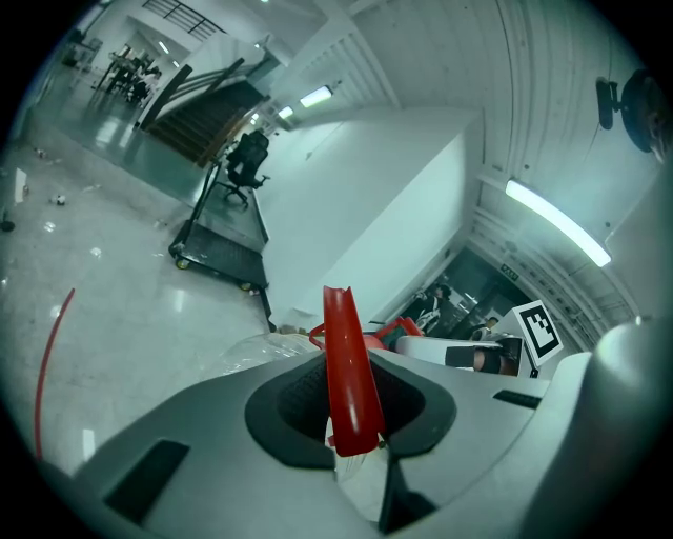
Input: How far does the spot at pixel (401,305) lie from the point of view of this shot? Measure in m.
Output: About 2.852 metres from the camera.
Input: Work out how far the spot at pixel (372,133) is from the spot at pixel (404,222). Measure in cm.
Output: Close to 124.4 centimetres.
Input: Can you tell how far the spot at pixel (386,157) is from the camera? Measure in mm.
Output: Roughly 1254 millimetres from the viewpoint.
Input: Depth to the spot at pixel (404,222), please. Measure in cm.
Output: Looks like 127.7 centimetres.
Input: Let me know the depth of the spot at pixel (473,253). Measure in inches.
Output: The depth is 113.0 inches.
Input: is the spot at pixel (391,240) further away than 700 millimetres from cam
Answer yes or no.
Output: Yes
